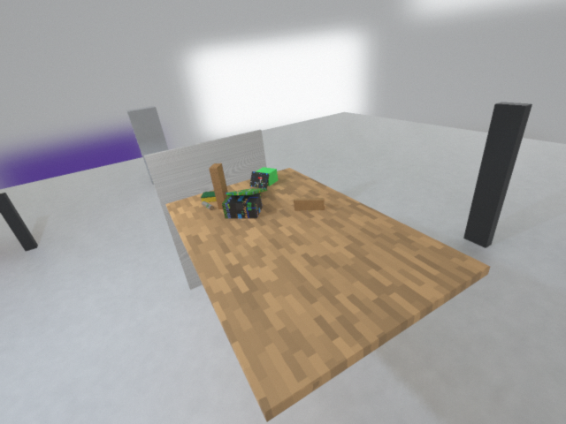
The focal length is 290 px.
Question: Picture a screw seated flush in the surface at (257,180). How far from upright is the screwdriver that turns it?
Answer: ~61°

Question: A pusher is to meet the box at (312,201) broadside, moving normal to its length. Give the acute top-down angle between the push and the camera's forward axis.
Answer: ~9°

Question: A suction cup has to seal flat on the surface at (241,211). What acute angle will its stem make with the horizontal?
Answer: ~0°

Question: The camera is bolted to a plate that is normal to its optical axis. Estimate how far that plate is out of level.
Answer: ~62°

